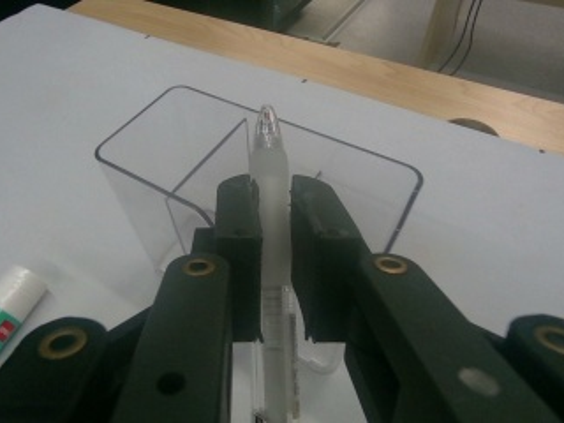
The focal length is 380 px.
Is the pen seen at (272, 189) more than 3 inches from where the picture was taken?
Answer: Yes.
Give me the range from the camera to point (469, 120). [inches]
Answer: 14.4 inches.
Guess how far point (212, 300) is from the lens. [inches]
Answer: 2.5 inches.
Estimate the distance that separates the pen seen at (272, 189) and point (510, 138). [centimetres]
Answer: 32.8 centimetres.
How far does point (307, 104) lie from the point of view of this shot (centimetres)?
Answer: 34.9 centimetres.
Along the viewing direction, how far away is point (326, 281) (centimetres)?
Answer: 8.0 centimetres.
